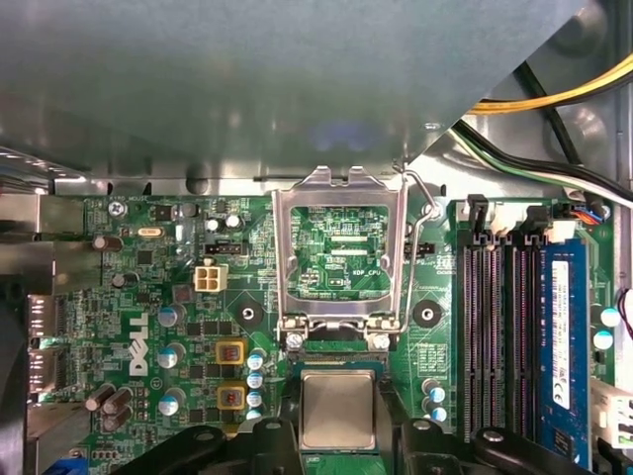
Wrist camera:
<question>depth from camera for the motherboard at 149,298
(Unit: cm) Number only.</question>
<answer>16.5</answer>
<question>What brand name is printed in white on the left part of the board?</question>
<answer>The word DELL is printed there in white letters.</answer>
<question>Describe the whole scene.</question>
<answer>The inside of a computer case is seen from above, with a green motherboard and a large grey metal panel across the top. The metal CPU socket frame is raised open, and a black gripper at the bottom is around a square processor with a silver metal top. Memory slots are on the right, with cables above them, and metal ports line the left edge.</answer>
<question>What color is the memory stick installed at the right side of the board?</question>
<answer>Blue</answer>
